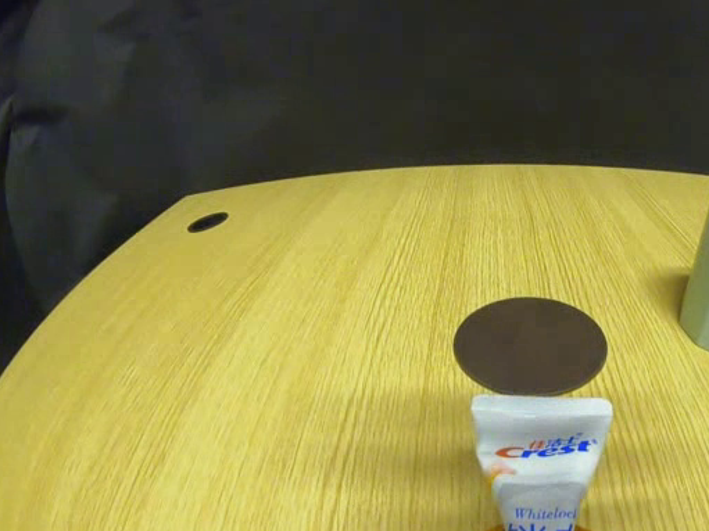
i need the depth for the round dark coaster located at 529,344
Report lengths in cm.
23.1 centimeters
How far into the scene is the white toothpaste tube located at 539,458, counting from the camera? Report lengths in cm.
12.2 centimeters
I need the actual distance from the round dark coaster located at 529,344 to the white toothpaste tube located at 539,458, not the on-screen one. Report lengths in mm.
119 millimeters
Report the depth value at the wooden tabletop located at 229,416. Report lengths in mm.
231 millimeters
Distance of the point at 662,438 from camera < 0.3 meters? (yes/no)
yes
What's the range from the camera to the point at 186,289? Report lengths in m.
0.381 meters
